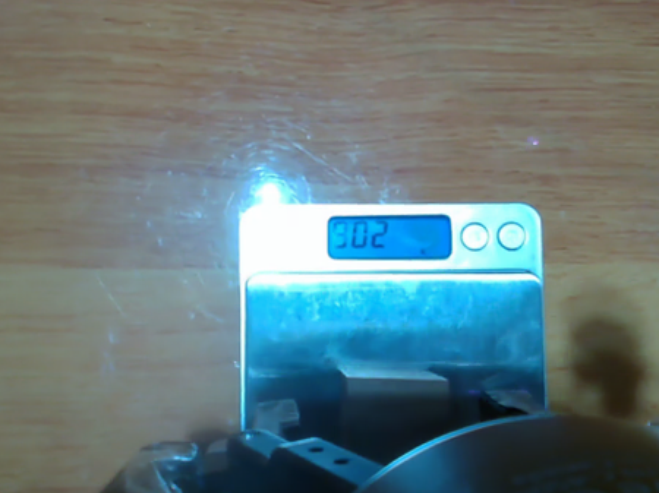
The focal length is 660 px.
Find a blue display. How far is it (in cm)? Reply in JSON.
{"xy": [366, 236], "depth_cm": 23.4}
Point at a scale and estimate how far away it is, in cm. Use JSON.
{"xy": [391, 290], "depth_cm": 22.9}
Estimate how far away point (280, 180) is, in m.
0.246
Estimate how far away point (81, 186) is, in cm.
24.7
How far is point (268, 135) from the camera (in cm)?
24.7
